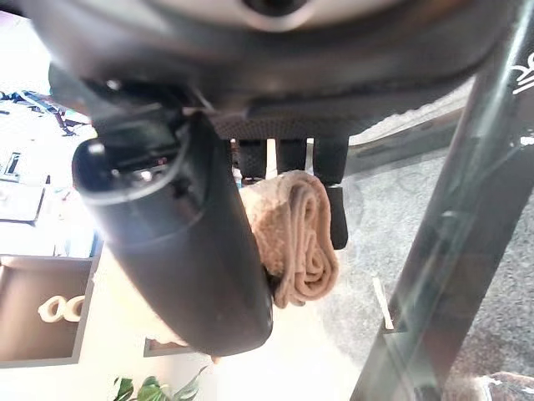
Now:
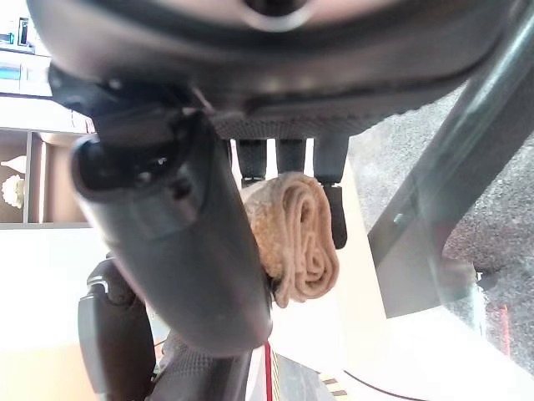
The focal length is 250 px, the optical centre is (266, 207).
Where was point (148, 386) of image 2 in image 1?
out of view
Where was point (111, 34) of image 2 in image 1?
on the gripper
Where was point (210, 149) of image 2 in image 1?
on the gripper
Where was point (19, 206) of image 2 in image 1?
out of view
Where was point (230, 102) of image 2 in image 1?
on the gripper
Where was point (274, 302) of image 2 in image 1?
on the gripper
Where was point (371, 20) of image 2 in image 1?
on the gripper
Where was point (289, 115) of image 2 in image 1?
on the gripper
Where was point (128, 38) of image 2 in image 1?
on the gripper
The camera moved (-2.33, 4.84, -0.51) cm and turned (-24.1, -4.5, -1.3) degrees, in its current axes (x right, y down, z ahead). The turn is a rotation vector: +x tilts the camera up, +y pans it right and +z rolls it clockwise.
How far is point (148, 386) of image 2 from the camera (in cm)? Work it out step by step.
Same point in image 1: out of view, so can't triangulate
Estimated depth: about 18.1 cm
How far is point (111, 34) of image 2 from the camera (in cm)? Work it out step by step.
Same point in image 1: it moves with the camera, so can't triangulate
Estimated depth: about 4.0 cm
